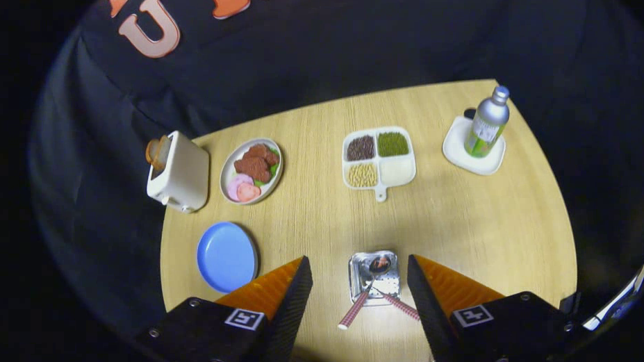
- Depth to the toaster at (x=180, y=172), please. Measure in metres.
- 0.542 m.
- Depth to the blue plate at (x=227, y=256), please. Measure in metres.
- 0.506 m.
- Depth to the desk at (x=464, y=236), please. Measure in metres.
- 0.343 m.
